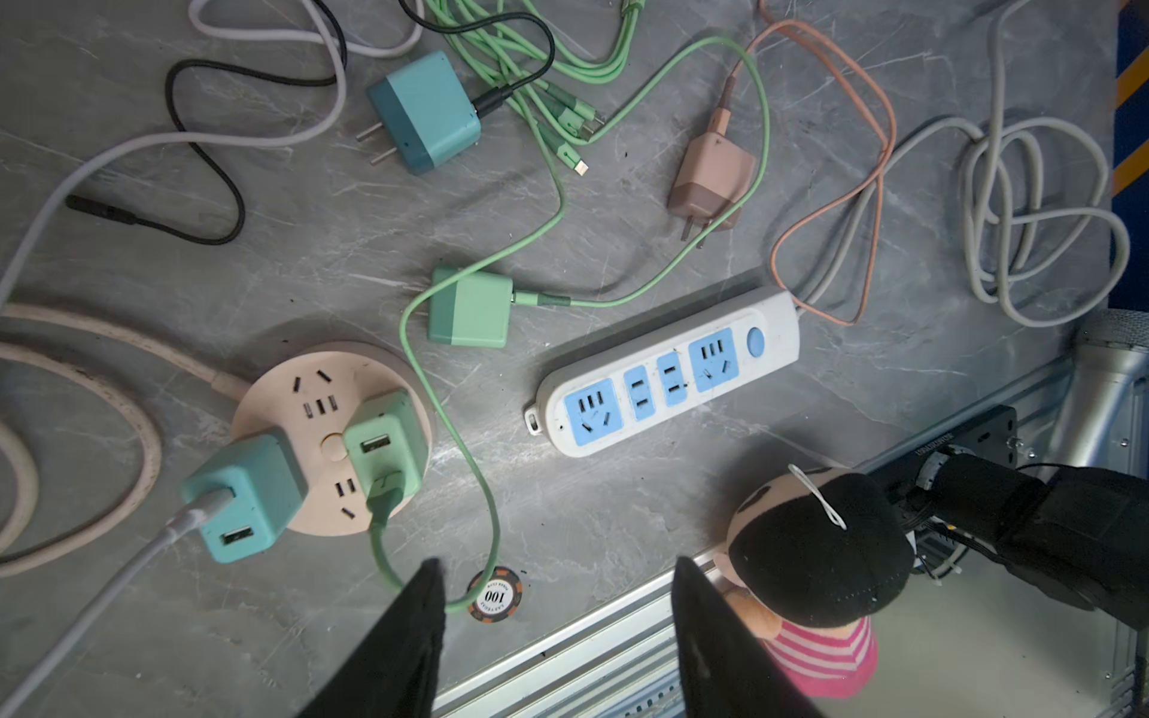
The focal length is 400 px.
> Suppose a pointer is wrongly resting on the teal plug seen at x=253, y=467 instead of the white power strip. To fix it, should it slide left or right in the picture?
Right
> Is it true that the teal plug is anywhere but the right half of the image?
Yes
> In the OpenGL convention, where the camera looks down the negative z axis, which object has a z value nearer to zero, the teal plug or the white power strip?
The teal plug
> If an editor dragged the two together until they overlapped, respecting occlusion by depth, which of the white power strip or the teal plug would stay fully visible?
The teal plug
